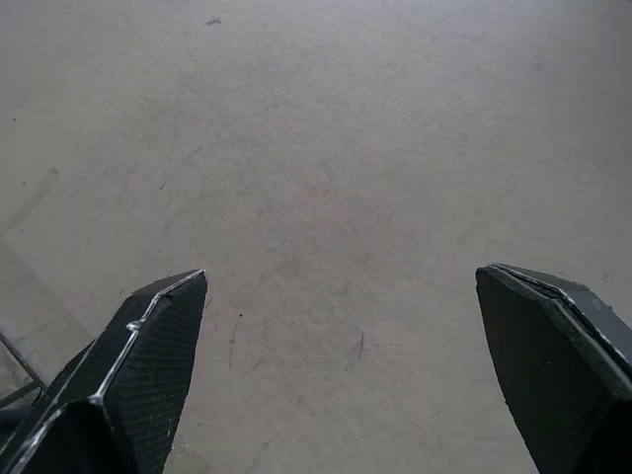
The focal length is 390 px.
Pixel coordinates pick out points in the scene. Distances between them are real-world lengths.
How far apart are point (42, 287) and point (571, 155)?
0.818 ft

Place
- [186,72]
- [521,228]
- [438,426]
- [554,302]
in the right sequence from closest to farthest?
[554,302]
[438,426]
[521,228]
[186,72]

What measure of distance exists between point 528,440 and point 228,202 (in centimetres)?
14.0

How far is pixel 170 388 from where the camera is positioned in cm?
7.7

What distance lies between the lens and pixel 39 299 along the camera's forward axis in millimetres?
153

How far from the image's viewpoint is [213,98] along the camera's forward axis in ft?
0.655

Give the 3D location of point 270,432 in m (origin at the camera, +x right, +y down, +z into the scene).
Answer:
(-0.014, 0.069, 0.138)

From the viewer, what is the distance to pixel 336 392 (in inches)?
5.69

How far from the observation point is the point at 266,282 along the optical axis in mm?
161

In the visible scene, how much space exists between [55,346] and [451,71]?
9.06 inches

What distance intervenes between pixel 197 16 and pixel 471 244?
0.198 metres

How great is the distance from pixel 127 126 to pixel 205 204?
0.200ft

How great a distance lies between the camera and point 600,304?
6.9 cm

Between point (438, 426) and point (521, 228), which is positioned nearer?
point (438, 426)

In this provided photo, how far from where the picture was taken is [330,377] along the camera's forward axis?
14.7cm

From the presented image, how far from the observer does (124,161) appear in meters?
0.182

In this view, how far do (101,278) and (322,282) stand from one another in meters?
0.091

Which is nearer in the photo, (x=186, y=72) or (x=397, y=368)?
(x=397, y=368)

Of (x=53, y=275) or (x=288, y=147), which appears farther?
(x=288, y=147)

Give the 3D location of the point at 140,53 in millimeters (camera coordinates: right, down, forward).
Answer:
(-92, -102, 210)

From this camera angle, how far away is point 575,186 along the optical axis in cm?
18.3

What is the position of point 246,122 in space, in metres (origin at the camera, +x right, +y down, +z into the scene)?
(-0.032, -0.058, 0.194)

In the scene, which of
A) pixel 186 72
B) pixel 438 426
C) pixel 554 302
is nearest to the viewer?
pixel 554 302
